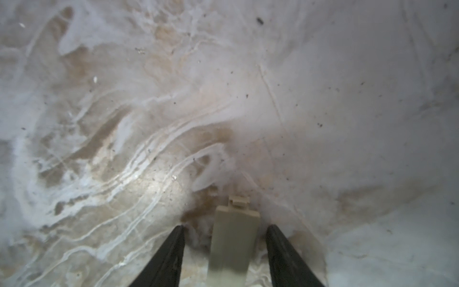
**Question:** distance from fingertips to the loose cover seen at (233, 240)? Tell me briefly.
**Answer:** The loose cover seen at (233, 240) is 0.7 centimeters away.

